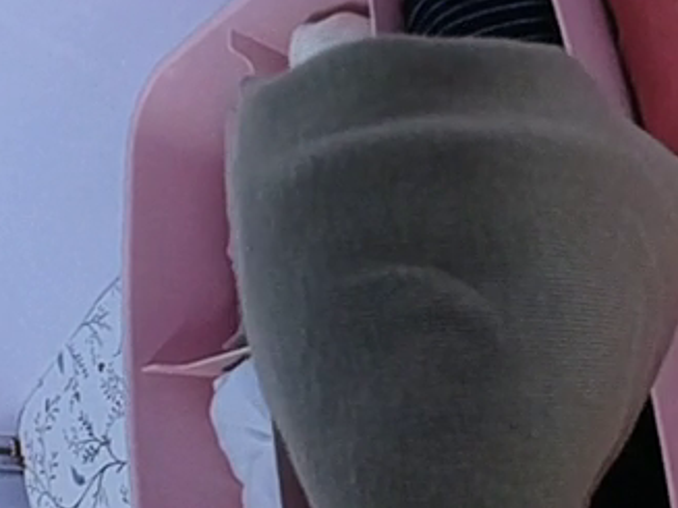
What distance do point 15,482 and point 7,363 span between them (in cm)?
16.8

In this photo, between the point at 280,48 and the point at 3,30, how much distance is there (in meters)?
0.137

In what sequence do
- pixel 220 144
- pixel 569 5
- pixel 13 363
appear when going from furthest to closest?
pixel 13 363 → pixel 220 144 → pixel 569 5

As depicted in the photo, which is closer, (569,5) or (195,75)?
(569,5)

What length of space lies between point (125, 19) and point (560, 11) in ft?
0.703

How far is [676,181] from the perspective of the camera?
8.0cm

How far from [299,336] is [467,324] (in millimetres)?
18

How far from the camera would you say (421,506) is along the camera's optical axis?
66mm

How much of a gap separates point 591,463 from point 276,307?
3.7cm

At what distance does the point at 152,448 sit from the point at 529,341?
0.206 m

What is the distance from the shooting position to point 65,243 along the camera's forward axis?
16.36 inches

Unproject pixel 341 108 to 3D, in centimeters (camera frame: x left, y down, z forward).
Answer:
(0.0, -1.5, 7.4)

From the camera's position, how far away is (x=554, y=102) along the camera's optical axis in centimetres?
7.2

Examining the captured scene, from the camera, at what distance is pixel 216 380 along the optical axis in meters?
0.245

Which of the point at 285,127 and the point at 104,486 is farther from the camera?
the point at 104,486

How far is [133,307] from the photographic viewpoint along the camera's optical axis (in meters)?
0.256

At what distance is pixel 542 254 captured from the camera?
0.220 ft

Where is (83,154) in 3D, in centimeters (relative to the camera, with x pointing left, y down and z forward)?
(13.8, -5.0, 36.2)

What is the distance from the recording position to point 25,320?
1.530 ft

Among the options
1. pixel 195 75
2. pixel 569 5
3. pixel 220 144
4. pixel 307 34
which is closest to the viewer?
pixel 569 5

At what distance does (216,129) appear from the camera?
0.948 ft

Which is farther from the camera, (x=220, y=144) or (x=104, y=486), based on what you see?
(x=104, y=486)

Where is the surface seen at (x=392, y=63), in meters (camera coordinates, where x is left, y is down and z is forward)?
(-0.006, -0.020, 0.073)
